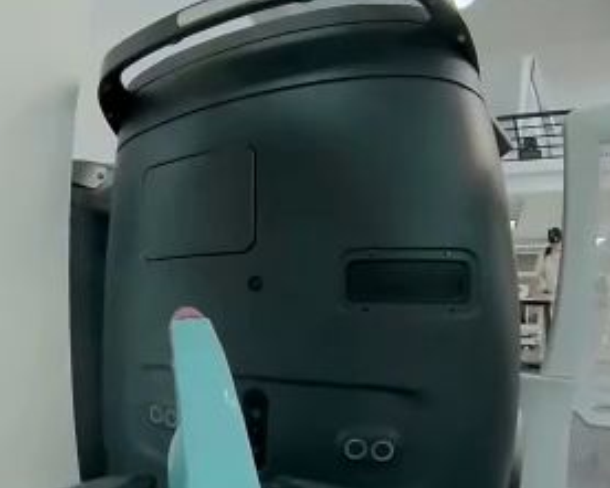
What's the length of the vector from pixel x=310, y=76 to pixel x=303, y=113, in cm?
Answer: 4.8 cm
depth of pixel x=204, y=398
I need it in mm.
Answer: 83 mm
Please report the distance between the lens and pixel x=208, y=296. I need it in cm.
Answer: 34.1 cm
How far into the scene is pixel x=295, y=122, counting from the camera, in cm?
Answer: 36.1 cm
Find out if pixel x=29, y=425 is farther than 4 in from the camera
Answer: Yes
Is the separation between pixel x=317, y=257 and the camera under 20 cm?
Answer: No
